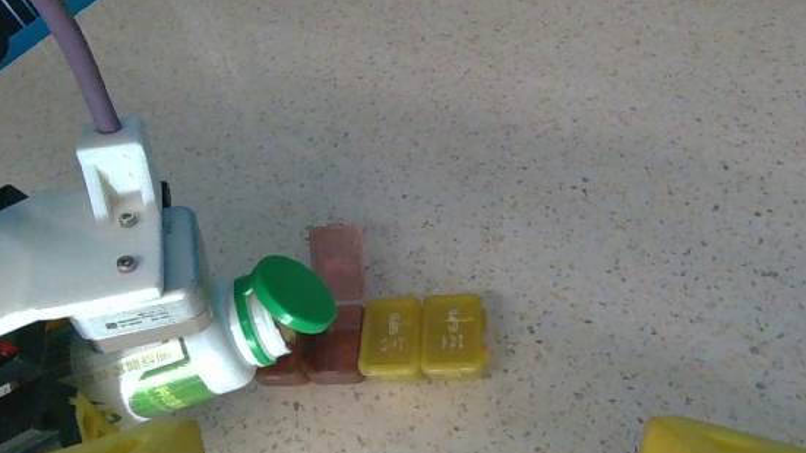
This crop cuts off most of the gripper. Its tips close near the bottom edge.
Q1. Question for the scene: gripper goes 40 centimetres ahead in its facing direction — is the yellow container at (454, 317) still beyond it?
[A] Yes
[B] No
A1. B

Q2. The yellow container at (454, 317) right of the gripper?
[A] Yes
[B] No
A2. A

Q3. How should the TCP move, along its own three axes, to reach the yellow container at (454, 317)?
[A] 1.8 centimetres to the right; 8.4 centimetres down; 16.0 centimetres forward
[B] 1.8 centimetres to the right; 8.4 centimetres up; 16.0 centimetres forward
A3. A

